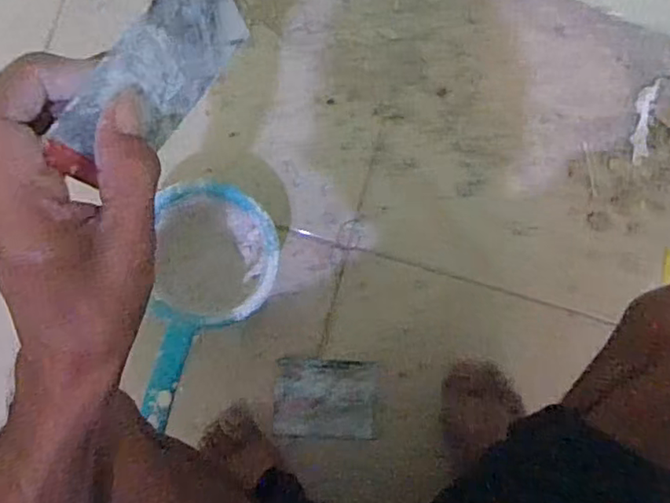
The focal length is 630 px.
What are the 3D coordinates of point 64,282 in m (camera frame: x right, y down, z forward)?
(-0.104, 0.012, 0.240)

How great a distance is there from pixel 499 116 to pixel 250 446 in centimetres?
50.1

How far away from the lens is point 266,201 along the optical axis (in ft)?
2.474

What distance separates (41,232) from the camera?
22.9cm

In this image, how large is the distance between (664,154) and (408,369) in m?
0.417

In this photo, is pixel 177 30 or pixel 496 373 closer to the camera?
pixel 177 30

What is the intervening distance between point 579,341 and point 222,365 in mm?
405

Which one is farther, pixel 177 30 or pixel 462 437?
pixel 462 437

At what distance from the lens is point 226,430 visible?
71.2cm

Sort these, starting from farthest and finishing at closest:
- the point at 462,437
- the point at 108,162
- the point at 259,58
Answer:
the point at 259,58 > the point at 462,437 > the point at 108,162

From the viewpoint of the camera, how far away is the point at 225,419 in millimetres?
714

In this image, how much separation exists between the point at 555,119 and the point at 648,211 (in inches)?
6.38

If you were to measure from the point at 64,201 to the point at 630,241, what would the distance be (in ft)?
2.359

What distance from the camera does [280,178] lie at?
749 millimetres

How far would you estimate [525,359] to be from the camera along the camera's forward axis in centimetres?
71.5

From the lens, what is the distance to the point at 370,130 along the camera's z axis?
0.770 m

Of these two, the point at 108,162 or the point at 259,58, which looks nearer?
the point at 108,162

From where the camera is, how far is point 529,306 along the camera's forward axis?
0.719 metres

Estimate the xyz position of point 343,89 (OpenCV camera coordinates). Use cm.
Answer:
(1.0, -19.6, 76.3)

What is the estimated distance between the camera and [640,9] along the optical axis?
2.507 ft

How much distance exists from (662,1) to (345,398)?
23.36 inches

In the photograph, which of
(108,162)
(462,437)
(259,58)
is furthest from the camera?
(259,58)

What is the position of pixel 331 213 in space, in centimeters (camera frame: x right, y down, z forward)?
(-0.4, -4.6, 75.7)
